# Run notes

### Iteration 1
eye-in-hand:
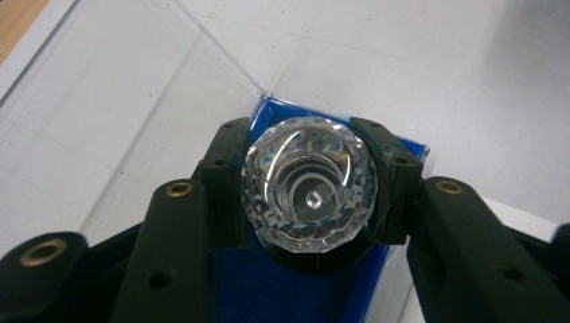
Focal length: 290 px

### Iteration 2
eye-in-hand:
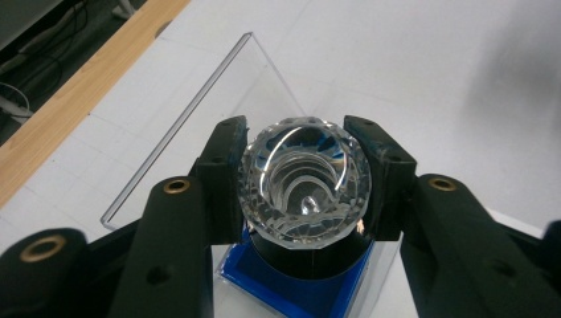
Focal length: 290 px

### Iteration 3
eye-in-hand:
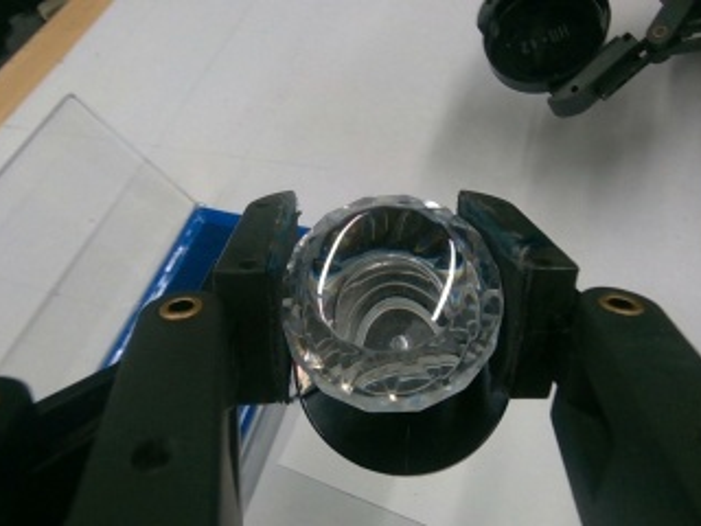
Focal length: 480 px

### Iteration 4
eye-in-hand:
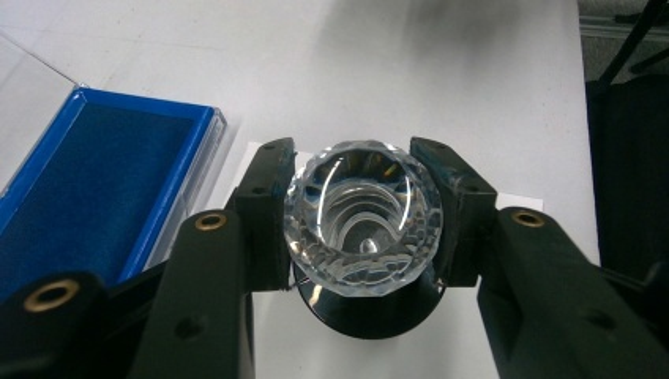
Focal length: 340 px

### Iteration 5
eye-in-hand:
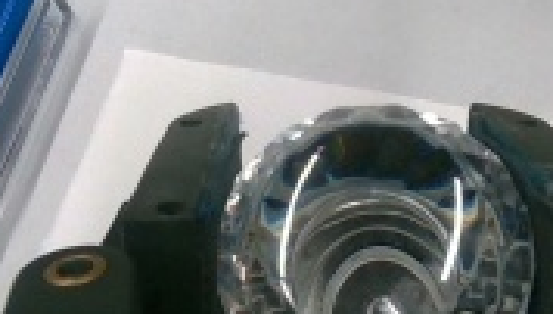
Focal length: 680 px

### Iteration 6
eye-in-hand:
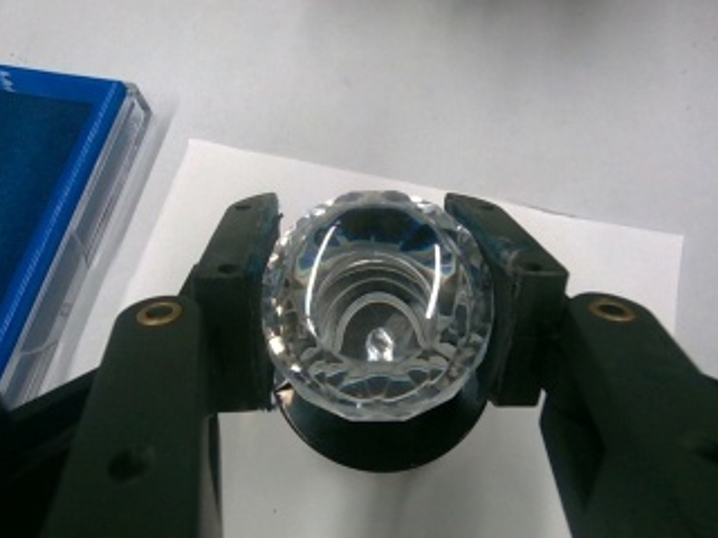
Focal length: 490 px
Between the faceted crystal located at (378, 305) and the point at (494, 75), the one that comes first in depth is the faceted crystal located at (378, 305).
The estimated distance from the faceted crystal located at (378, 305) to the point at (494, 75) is 10.2 centimeters.
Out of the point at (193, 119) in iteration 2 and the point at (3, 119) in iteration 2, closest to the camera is the point at (193, 119) in iteration 2.
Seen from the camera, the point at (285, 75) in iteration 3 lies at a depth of 35.0 centimeters.
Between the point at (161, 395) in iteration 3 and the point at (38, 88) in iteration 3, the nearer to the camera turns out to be the point at (161, 395) in iteration 3.
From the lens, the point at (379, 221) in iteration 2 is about 8.9 centimeters away.
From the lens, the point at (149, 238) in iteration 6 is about 14.3 centimeters away.
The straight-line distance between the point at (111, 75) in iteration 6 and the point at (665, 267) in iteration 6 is 18.5 centimeters.
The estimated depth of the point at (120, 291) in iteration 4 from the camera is 7.0 centimeters.
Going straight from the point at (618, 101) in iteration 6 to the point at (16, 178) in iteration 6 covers 18.2 centimeters.
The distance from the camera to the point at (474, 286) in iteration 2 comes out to 5.1 centimeters.
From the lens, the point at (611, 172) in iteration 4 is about 21.3 centimeters away.
